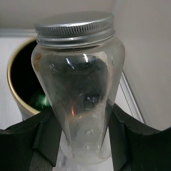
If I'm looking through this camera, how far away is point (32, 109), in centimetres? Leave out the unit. 25.7
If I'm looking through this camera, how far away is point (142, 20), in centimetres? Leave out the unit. 55.8
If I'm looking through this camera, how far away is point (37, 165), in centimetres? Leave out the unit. 7.8
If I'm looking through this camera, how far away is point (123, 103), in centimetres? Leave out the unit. 61.3
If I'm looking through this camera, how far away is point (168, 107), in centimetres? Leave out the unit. 47.2
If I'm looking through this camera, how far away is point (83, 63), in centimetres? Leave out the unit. 7.9
